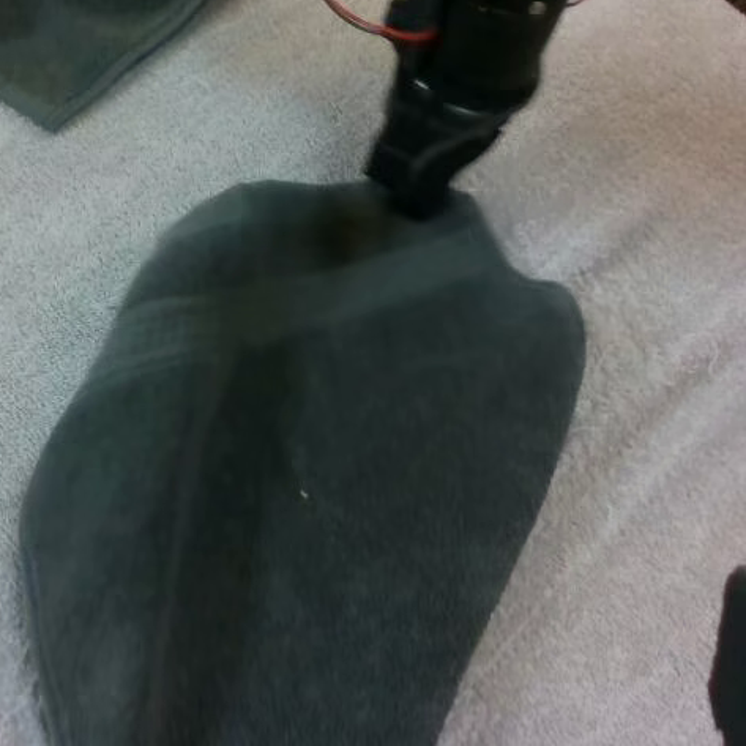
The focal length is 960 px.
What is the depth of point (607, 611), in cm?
40.1
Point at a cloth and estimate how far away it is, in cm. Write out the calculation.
Pixel: (292, 478)
Edges: (38, 465), (554, 465)
Size in pixels = 554 - 38 = 516 px
Actual size: about 22.4 cm
Distance = focal length * actual size / size in pixels = 960 * 22.4 / 516 = 41.7 cm
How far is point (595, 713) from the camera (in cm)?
38.1
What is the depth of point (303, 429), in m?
0.41
